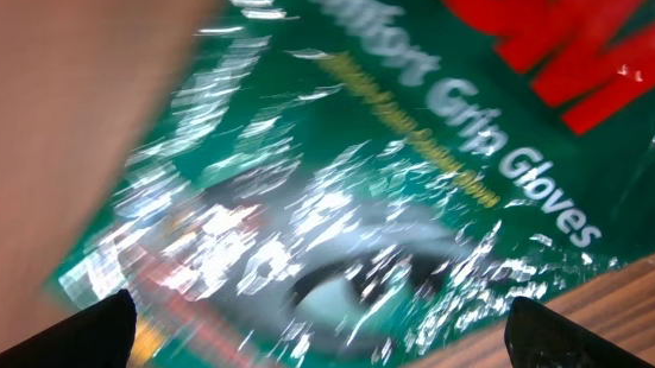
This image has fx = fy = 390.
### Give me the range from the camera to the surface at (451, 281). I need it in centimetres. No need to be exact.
15 centimetres

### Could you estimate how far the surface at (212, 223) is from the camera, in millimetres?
159 millimetres

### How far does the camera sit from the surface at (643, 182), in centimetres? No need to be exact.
11 centimetres

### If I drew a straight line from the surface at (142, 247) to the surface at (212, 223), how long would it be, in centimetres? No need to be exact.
4 centimetres

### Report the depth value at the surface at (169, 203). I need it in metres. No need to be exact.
0.16 metres

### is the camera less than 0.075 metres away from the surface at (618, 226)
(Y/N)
N

